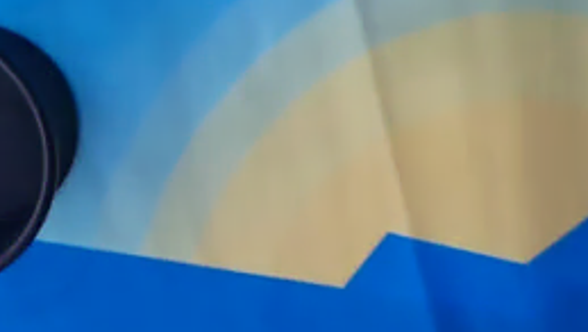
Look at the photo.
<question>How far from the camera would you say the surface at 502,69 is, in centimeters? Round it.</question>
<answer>approx. 43 cm</answer>
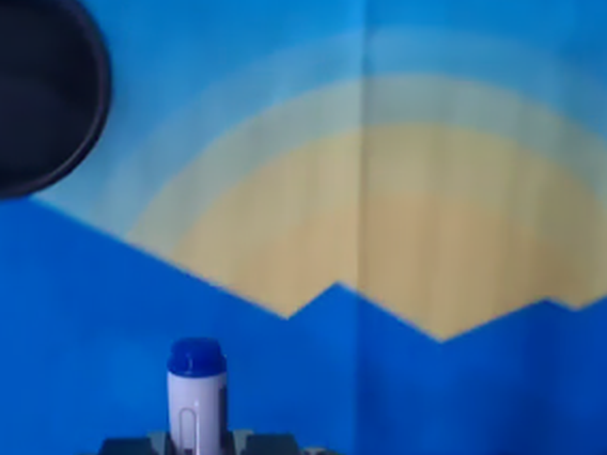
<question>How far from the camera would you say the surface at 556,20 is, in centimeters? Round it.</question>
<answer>approx. 47 cm</answer>
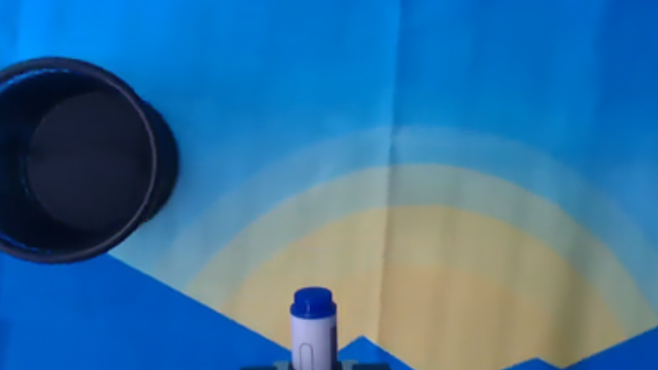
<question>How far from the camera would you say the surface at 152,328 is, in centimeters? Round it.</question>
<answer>approx. 43 cm</answer>
